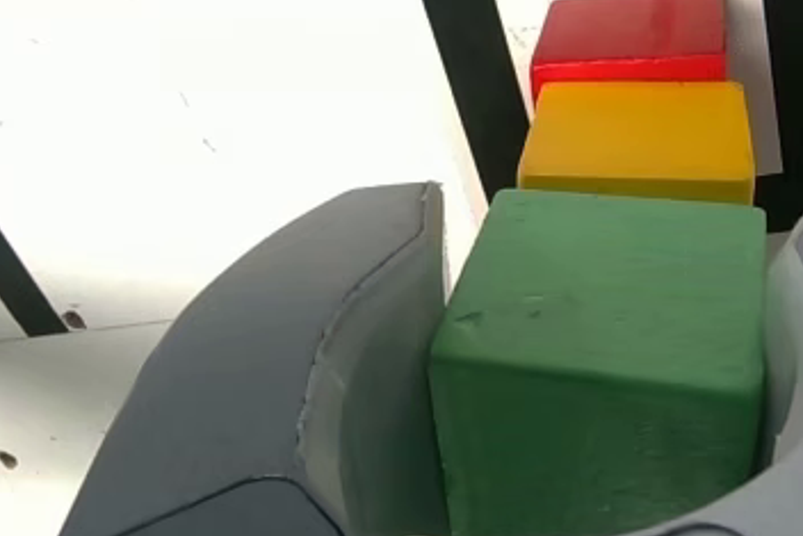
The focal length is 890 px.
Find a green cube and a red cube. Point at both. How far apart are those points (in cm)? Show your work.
Green cube: pixel (596, 347), depth ≈ 10.4 cm
Red cube: pixel (637, 35), depth ≈ 19.0 cm
Offset in the image plane ≈ 6.4 cm
Depth offset = 19.0 − 10.4 = 8.6 cm
Distance = √(offset in the image plane² + depth offset²) = √(6.4² + 8.6²) = 10.7 cm
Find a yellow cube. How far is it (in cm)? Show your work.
Pixel: (605, 137)
Edge pixels: (533, 128), (751, 144)
Size in the image = √((751 − 533)² + (144 − 128)²) = 219 px
True size ≈ 3.9 cm
Distance from the camera = focal length × true size / size in the image = 890 × 3.9 / 219 = 15.8 cm
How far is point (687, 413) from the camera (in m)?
0.100
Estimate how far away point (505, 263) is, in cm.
11.7
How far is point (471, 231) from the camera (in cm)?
26.2
